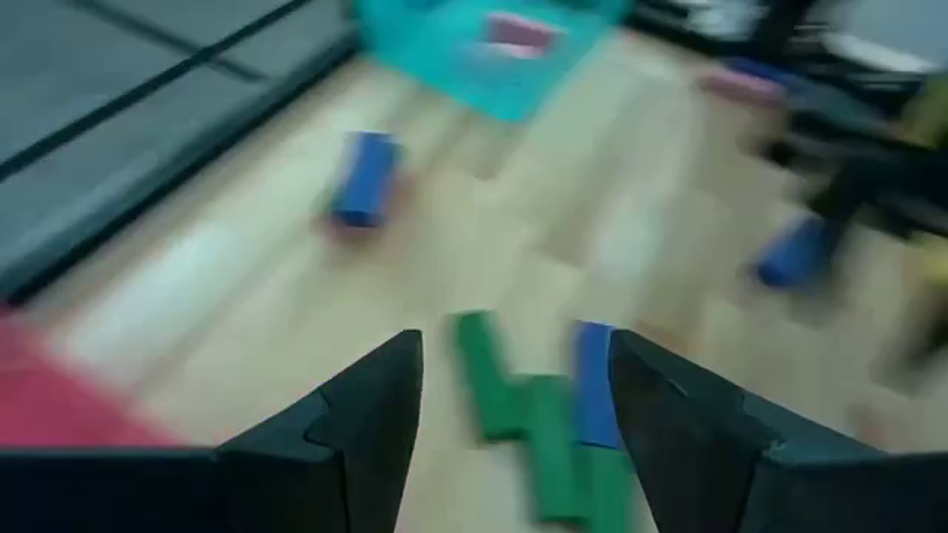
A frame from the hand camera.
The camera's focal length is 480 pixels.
(1) Should the robot shift its gripper right or left to close the space between the gripper and the blue block @ 597,428?
Solution: right
(2) Hey, if I nudge the gripper 7.3 cm forward, are the fingertips going to end up short of the green block @ 495,397? Answer yes or no.
Solution: Yes
(3) Can you tell me whether moving the gripper 20 cm forward would leave its fingertips short of the blue block @ 597,428? Answer yes or no.
Solution: No
